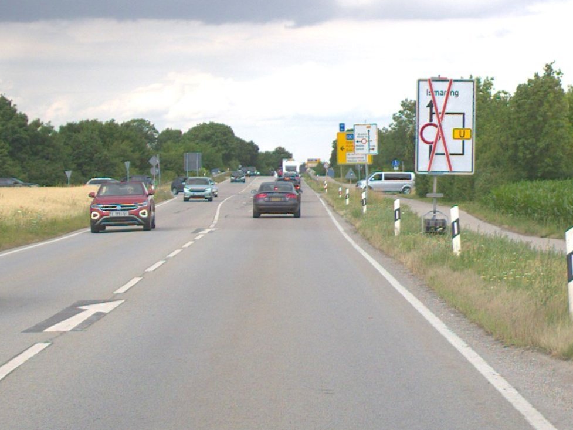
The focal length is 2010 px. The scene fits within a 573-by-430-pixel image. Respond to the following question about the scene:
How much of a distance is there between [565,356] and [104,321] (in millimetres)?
5908

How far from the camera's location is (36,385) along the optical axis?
1448 cm

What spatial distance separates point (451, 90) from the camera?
42329 mm

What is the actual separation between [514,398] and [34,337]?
21.7 ft

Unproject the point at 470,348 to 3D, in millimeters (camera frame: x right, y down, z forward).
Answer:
(1612, 1163, 17661)

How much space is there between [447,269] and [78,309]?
7857 millimetres

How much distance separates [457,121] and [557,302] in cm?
2305

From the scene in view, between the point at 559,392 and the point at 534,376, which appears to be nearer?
the point at 559,392

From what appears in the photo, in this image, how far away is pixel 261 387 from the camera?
47.3 ft

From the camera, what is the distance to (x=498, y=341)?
1839 cm

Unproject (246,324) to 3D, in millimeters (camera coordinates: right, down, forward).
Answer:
(-410, 1105, 20405)

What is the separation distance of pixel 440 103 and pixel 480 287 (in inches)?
729

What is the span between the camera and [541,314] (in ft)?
60.8

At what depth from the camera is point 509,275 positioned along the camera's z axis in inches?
963

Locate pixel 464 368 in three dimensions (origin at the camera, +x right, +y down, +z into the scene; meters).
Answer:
(1.40, 1.20, 15.82)

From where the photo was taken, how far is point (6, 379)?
14.9 meters

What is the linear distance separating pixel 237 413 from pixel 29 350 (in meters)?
5.09

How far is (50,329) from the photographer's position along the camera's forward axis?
782 inches

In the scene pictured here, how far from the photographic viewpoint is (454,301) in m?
24.1
